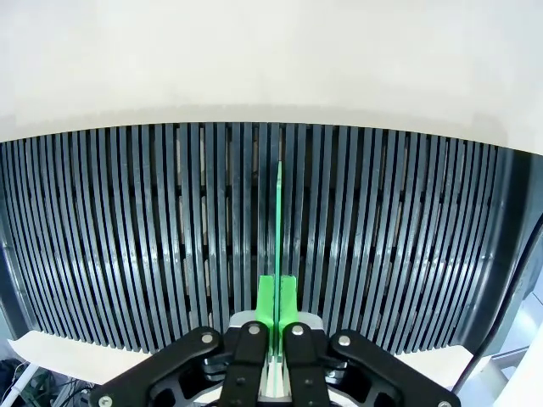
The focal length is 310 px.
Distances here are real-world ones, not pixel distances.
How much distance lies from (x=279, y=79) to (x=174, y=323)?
190 mm

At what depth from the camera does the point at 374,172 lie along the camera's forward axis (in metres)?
0.18

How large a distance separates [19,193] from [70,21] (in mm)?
141

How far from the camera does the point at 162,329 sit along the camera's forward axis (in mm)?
219

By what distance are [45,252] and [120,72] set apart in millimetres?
151

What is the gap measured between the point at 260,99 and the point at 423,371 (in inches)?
12.14

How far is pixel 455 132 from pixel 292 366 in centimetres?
20.3

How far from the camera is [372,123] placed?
19.4cm

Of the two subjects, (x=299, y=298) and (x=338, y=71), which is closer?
(x=338, y=71)

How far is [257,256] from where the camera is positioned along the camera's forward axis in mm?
197

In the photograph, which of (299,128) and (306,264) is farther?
(306,264)

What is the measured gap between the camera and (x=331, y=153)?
0.18 meters

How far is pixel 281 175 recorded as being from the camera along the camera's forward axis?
0.18m

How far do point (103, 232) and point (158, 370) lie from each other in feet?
0.46

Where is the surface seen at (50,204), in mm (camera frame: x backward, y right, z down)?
(-184, -164, -6)

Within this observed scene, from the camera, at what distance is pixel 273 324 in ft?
0.38

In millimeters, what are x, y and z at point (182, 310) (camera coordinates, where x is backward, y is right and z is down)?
(-208, -65, 72)

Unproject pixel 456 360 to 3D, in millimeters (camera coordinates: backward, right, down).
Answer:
(-263, 205, 164)

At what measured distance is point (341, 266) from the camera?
0.660 ft

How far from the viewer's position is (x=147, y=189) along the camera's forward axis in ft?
0.60

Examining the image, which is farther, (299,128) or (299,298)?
(299,298)
